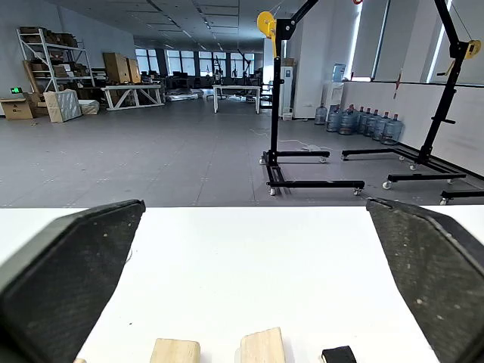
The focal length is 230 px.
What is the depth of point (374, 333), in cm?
22.3
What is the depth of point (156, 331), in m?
0.221
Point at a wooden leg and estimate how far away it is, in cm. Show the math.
Pixel: (170, 351)
Edges: (153, 350), (200, 350)
Span in pixels = 200 - 153 = 47 px
Real span ≈ 3.8 cm
Distance from the camera = focal length * real span / span in pixels = 230 * 3.8 / 47 = 18.6 cm
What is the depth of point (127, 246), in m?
0.084
